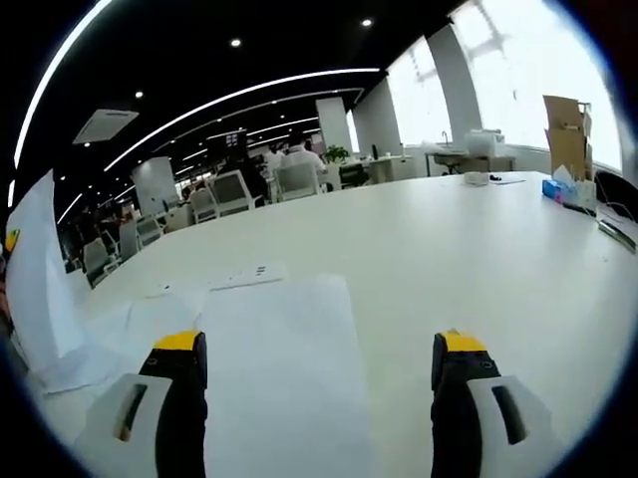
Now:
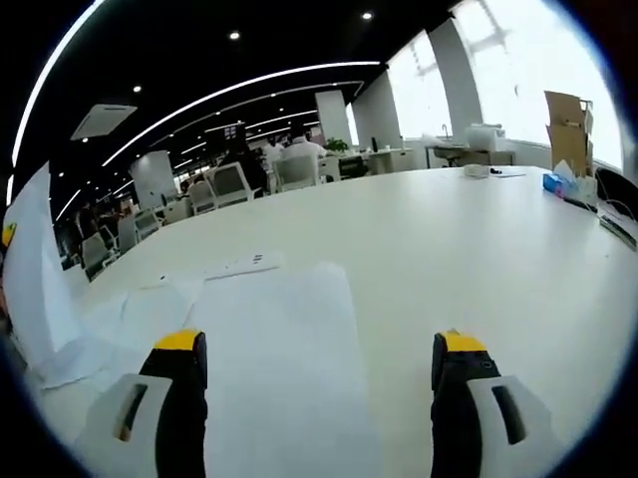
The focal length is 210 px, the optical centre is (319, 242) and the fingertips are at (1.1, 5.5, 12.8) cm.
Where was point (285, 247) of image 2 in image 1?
[287, 257]
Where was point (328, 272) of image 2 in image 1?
[329, 284]
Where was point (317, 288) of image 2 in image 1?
[319, 299]
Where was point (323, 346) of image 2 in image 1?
[324, 354]
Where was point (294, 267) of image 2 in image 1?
[296, 277]
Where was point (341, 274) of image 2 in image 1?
[342, 285]
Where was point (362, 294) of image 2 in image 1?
[362, 304]
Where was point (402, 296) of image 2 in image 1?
[401, 304]
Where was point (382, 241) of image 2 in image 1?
[382, 252]
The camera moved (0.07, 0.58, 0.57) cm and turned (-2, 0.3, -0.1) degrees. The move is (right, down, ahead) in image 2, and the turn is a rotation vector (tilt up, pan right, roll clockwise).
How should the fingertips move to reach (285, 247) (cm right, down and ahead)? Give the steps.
Match in image 1: (287, 257)
Lens distortion: small
Corrected for the turn = (287, 257) rotated by (2, -0.3, 0.1) degrees = (286, 250)
Shift in y = 250 - 247 = 3 px, too small to triangulate
Depth ≈ 32.8 cm
Right of the camera = (x - centre x) × depth / focal length = (285 - 319) × 32.8 / 210 = -5.3 cm
Down from the camera = (y - centre y) × depth / focal length = (247 - 242) × 32.8 / 210 = 0.8 cm
From the fingertips = (right, down, depth) - fingertips = (-5.3, 0.8, 32.8) - (1.1, 5.5, 12.8) = (-6.4, -4.7, 20.0) cm
Between the fingers? no
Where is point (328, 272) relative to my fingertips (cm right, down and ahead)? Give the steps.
Match in image 1: (329, 284)
Lens distortion: small
Corrected for the turn = (329, 284) rotated by (2, -0.3, 0.1) degrees = (328, 276)
Shift in y = 276 - 272 = 4 px, too small to triangulate
Depth ≈ 23.9 cm
Right of the camera = (x - centre x) × depth / focal length = (328 - 319) × 23.9 / 210 = 1.0 cm
Down from the camera = (y - centre y) × depth / focal length = (272 - 242) × 23.9 / 210 = 3.4 cm
From the fingertips = (right, down, depth) - fingertips = (1.0, 3.4, 23.9) - (1.1, 5.5, 12.8) = (-0.1, -2.1, 11.1) cm
Between the fingers? no
